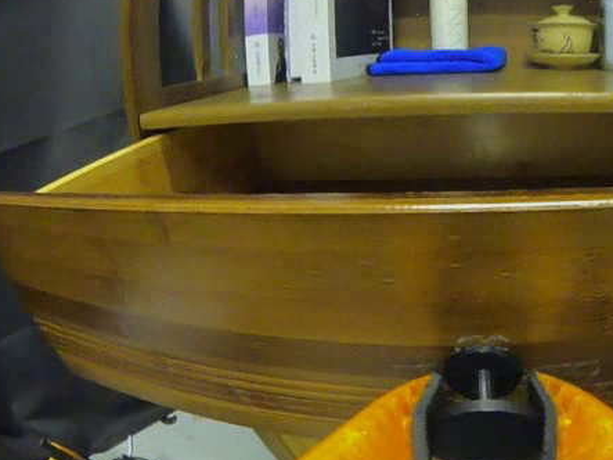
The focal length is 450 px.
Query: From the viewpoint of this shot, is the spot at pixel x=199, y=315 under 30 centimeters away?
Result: Yes
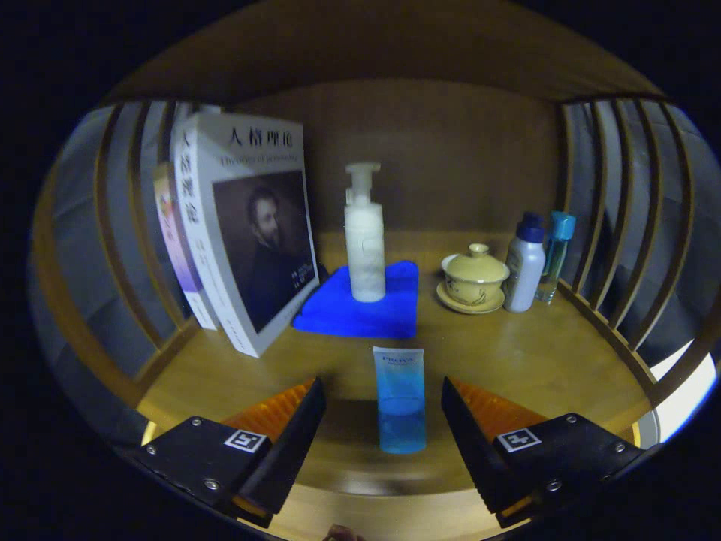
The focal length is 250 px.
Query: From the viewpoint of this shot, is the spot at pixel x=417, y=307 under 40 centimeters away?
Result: Yes
